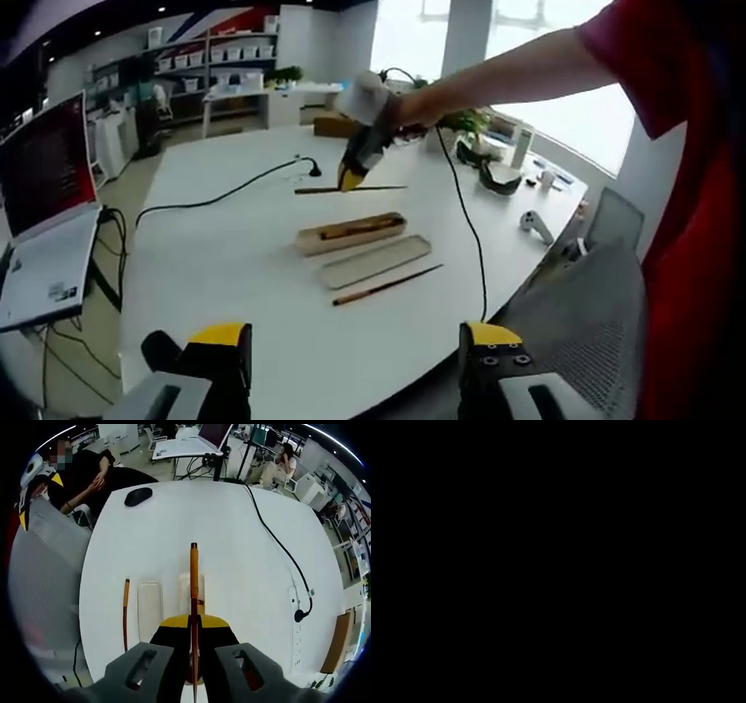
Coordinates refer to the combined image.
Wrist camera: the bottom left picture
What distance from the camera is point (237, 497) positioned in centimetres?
38.2

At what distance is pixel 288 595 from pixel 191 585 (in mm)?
296

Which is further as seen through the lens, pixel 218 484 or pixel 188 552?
pixel 218 484

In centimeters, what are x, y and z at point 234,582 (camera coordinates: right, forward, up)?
(9.5, 25.7, -5.0)

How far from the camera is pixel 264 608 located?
0.23m

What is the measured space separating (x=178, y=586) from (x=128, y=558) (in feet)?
0.45

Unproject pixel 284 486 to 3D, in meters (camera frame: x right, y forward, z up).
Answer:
(1.464, 1.250, 1.165)

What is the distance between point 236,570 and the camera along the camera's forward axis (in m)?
0.27

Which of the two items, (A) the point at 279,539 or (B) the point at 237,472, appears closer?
(A) the point at 279,539

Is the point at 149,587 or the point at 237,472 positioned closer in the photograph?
the point at 149,587

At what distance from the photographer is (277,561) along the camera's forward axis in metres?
0.28

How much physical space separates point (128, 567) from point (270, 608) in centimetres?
35.0

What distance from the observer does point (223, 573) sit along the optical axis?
264 mm

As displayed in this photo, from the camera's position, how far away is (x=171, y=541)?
290 millimetres

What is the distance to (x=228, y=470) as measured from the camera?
4.786ft

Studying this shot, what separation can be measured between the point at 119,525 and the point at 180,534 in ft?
0.61

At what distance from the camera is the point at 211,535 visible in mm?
303
